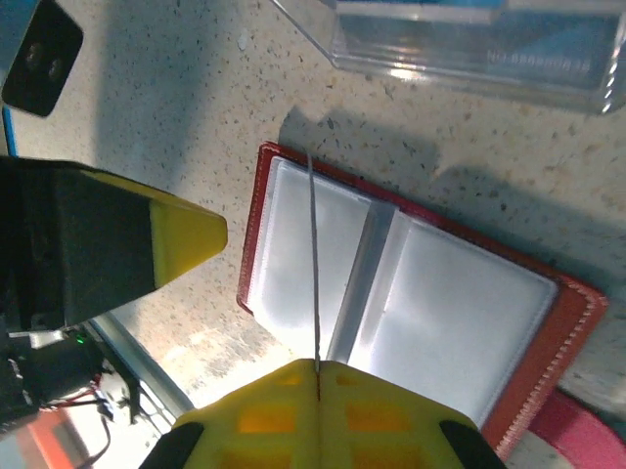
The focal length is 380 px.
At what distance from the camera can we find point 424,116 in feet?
0.476

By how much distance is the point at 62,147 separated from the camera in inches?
15.85

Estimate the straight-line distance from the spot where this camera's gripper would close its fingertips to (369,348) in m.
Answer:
0.085

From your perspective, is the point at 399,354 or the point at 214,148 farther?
the point at 214,148

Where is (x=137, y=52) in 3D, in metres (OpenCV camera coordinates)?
(-0.125, -0.131, 0.267)

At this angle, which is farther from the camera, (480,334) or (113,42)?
(113,42)

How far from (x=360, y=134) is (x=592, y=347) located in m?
0.115

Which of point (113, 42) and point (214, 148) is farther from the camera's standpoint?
point (113, 42)

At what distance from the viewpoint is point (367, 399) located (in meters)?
0.071

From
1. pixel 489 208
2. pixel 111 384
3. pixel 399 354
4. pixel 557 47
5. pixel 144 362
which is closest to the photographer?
pixel 557 47

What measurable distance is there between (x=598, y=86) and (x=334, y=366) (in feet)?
0.359

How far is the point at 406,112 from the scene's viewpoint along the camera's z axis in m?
0.149

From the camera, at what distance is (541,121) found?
0.121m

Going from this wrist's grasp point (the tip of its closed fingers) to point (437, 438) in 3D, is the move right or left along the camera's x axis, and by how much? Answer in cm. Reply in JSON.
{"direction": "right", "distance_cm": 1.7}

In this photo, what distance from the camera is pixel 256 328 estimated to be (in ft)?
0.796

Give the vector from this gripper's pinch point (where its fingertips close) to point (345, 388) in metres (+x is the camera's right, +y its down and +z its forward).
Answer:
(0.005, -0.005, -0.018)

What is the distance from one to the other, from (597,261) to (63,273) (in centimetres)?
18.2

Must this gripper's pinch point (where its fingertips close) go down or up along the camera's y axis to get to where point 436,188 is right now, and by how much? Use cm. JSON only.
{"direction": "up", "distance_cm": 5.4}

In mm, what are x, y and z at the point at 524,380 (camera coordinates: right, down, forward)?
(74, 50, 133)

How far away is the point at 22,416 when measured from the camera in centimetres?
37.6

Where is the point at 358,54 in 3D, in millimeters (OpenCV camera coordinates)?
(18, -76, 157)

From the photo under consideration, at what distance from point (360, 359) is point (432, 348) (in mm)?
39

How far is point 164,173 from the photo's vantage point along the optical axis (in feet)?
0.909

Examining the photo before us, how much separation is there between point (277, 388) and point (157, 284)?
0.093 m

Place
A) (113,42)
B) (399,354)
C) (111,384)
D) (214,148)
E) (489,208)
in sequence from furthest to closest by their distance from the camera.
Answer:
1. (111,384)
2. (113,42)
3. (214,148)
4. (399,354)
5. (489,208)

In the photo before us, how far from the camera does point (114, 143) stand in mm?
320

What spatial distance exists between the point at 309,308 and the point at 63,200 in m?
0.115
